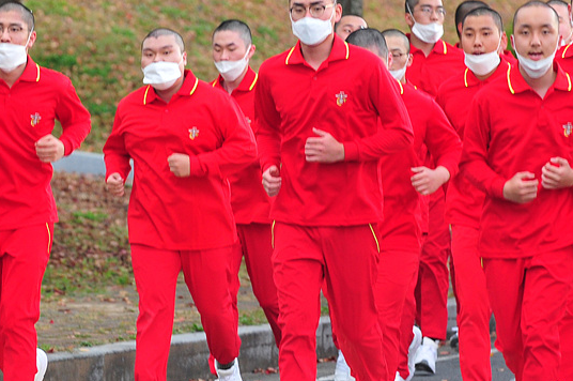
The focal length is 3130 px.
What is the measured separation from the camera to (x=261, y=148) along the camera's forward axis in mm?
15537

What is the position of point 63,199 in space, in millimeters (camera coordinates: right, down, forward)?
(-2216, 90, 31207)

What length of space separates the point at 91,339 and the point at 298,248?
5.91 metres

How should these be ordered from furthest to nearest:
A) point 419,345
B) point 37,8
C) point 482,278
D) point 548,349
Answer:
point 37,8 > point 419,345 > point 482,278 > point 548,349

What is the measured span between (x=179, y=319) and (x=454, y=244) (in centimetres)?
532

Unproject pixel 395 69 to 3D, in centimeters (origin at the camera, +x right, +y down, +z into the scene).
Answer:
(71, -79, 2035)

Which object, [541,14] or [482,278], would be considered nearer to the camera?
[541,14]

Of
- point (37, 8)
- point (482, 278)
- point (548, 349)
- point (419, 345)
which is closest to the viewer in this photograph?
point (548, 349)

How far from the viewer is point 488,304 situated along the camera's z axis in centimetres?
1760

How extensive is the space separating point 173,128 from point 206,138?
21 centimetres

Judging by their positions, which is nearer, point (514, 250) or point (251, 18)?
point (514, 250)

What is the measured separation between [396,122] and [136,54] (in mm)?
24971

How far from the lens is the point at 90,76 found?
38137 mm

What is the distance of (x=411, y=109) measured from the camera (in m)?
17.1

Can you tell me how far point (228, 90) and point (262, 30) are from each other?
2520 centimetres

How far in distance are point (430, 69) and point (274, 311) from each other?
2.57 m

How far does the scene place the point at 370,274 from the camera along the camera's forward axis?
15154 millimetres

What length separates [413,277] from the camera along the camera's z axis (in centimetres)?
1722

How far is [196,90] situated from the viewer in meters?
17.7

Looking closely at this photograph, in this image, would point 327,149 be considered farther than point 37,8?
No

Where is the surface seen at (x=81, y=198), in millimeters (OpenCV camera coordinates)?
(-2057, 80, 31531)

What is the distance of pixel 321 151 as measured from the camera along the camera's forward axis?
14.6 metres

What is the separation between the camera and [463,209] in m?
18.0
